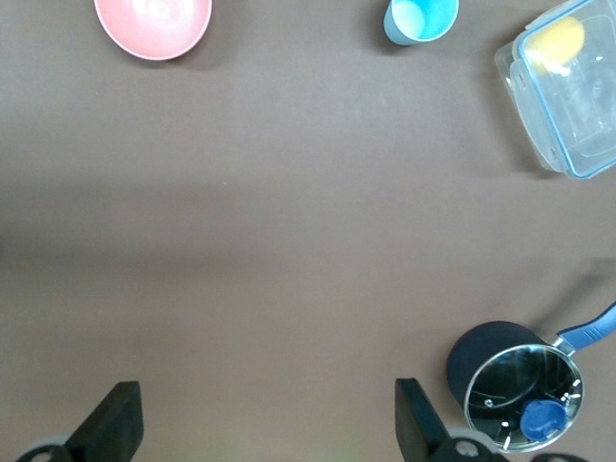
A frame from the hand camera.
Is the spot at (529, 310) nearer than 300 millimeters to the camera or not? Answer yes or no.
No
Less than 280 millimeters between the lens and the spot at (284, 187)? Answer yes or no.
No
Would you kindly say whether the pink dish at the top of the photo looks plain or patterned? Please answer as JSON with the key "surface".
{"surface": "plain"}
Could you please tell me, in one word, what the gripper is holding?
Nothing
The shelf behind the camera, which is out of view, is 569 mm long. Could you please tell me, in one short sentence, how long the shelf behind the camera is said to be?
The shelf is 569 mm long.
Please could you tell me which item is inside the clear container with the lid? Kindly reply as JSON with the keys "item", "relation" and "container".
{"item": "yellow object", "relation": "in", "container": "clear lidded container"}
